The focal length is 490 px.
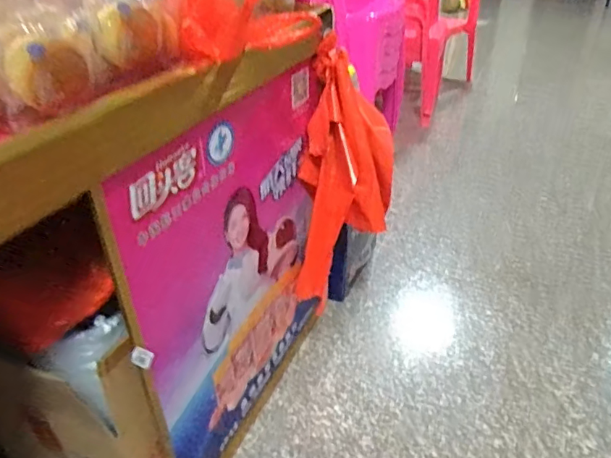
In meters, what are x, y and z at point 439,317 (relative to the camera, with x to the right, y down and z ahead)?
(0.329, 0.217, 1.194)

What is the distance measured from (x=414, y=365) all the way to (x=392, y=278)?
0.949ft

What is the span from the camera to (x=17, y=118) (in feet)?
1.591

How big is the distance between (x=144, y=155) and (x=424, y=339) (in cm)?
81.5

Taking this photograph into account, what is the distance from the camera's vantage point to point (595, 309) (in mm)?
1164

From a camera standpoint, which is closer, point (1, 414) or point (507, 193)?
point (1, 414)

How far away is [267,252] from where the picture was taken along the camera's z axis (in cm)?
89.6

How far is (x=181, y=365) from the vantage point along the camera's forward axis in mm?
717

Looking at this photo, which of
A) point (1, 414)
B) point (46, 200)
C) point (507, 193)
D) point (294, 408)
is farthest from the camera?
point (507, 193)

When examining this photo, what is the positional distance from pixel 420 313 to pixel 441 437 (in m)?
0.332

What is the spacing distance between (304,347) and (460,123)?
1.441 meters

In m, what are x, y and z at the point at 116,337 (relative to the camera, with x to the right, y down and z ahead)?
(-0.230, 0.133, 0.645)

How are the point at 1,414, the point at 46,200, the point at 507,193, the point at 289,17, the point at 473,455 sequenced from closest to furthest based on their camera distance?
the point at 46,200, the point at 289,17, the point at 1,414, the point at 473,455, the point at 507,193

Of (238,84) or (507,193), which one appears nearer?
(238,84)

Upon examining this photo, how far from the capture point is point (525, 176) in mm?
1696

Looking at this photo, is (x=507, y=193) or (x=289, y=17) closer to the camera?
(x=289, y=17)

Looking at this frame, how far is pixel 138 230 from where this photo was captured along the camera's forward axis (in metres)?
0.576

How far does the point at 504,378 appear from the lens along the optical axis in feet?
3.402

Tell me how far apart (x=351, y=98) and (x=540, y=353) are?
71.1 centimetres

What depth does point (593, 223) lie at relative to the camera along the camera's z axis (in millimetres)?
1445

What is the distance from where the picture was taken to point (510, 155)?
1.847m

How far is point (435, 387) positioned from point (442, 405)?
0.045m

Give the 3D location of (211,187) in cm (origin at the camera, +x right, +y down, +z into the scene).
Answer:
(-12.6, -5.7, 68.8)
